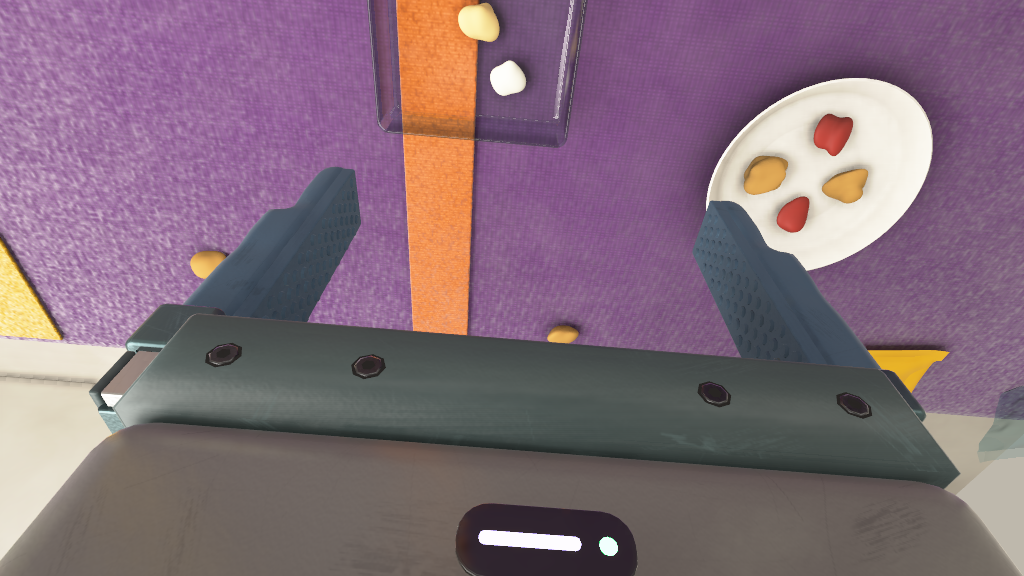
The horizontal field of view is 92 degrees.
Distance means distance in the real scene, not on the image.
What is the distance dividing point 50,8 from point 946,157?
2.345 feet

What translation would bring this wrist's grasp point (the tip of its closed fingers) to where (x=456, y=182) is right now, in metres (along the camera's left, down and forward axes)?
(0.055, -0.068, 0.277)

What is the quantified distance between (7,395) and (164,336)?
2.326m

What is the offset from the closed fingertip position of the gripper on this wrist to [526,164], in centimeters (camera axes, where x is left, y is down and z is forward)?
(-0.7, -8.2, 27.0)

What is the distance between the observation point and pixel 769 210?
1.454 feet

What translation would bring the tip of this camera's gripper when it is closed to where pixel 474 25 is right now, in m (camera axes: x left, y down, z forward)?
(0.033, -0.162, 0.192)

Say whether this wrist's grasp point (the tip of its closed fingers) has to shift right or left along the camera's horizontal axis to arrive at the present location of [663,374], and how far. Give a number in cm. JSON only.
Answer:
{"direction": "right", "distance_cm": 1.7}

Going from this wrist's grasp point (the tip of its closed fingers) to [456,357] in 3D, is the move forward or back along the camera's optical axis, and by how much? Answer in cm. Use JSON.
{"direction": "back", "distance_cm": 8.7}

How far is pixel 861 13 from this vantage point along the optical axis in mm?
356

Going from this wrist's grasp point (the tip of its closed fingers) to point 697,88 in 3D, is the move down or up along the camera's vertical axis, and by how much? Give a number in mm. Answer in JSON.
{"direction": "up", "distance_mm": 131}

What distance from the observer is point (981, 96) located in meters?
0.387

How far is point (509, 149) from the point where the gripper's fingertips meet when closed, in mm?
279

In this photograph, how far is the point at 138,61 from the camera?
0.392m

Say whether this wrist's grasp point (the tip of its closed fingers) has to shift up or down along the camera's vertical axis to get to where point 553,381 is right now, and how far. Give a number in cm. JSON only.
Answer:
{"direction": "down", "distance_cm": 3.8}

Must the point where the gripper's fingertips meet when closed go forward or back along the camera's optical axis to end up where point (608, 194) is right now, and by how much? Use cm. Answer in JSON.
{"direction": "forward", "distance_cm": 28.5}

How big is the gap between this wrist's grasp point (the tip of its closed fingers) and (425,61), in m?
0.273

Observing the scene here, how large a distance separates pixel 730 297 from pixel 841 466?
0.077 metres

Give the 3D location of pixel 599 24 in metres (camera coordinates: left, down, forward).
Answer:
(-0.064, -0.193, 0.366)

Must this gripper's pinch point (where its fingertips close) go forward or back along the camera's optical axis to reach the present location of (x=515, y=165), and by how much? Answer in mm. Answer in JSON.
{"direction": "forward", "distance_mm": 271}

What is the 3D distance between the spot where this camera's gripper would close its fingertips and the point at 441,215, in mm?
309
